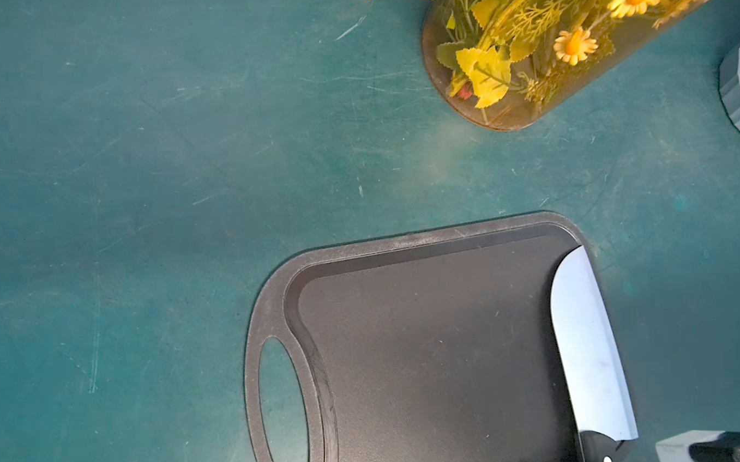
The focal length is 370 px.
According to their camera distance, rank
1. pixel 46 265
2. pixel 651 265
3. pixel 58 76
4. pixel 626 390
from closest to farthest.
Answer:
pixel 46 265, pixel 58 76, pixel 626 390, pixel 651 265

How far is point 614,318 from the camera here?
0.346 m

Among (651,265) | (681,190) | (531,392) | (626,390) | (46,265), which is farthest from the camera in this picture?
(681,190)

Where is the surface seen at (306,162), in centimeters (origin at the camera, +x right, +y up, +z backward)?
(-5.1, 5.0, -28.5)

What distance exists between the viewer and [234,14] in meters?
0.292

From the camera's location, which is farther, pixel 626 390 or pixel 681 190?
pixel 681 190

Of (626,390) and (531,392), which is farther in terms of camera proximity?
(626,390)

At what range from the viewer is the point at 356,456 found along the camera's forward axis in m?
0.250

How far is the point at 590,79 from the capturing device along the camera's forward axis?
0.299 metres

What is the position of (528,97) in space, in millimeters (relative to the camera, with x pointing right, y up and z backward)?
(124, 98, -314)

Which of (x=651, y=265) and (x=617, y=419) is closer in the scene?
(x=617, y=419)

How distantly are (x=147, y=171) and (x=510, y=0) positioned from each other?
0.279 metres

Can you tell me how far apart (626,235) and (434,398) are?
9.35 inches

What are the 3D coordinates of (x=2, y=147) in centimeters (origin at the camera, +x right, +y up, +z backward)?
(-24.5, 5.3, -22.0)

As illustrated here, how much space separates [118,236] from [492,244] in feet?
0.940

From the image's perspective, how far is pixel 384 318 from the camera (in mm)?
278

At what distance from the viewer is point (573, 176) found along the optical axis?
36.5cm

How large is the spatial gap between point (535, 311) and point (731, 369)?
209 mm

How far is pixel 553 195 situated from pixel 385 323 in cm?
19.4

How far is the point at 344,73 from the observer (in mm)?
313

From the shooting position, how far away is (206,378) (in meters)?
0.230

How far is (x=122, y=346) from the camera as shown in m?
0.218

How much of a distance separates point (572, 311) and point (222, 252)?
0.290 m
